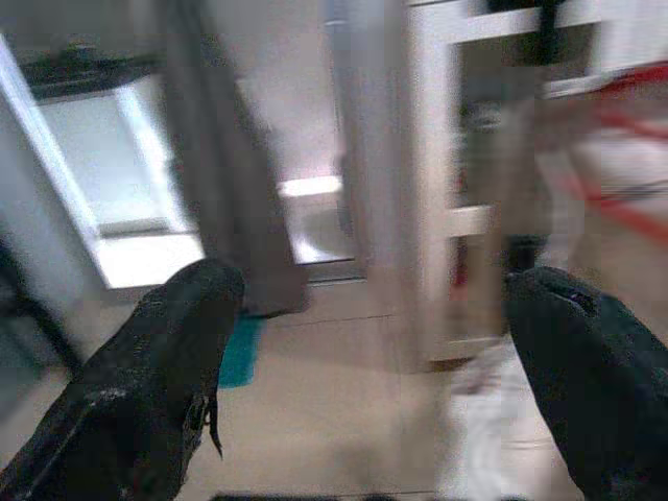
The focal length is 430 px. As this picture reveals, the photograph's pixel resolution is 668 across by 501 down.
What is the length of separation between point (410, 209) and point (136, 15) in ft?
2.398

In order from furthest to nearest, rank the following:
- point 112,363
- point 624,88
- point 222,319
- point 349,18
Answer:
point 349,18
point 624,88
point 222,319
point 112,363

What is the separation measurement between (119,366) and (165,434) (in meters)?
0.013

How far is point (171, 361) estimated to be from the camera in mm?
66

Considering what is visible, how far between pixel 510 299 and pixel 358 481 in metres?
0.926

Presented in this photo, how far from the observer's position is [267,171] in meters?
1.059

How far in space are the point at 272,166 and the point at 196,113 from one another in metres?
0.215

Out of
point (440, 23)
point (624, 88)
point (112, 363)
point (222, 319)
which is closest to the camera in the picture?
point (112, 363)

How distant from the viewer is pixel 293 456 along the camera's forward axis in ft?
3.119

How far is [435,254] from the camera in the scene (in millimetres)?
904

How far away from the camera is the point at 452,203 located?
2.790ft

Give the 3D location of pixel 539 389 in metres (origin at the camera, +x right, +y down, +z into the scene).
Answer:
(0.041, 0.028, 0.086)

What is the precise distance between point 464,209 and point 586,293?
2.667 ft

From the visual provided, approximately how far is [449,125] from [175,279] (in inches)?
29.85

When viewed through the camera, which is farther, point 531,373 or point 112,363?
point 531,373

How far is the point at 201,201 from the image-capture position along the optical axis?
1.067 m

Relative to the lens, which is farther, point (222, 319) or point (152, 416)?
point (222, 319)

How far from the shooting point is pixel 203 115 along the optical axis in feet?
3.182

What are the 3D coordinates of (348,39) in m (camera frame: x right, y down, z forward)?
(0.020, -0.496, 0.991)

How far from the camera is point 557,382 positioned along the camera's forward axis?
0.264ft

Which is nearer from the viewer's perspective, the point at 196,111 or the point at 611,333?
the point at 611,333

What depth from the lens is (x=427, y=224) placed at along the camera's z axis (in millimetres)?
866

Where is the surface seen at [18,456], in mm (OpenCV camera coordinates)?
(-41, 26, 54)
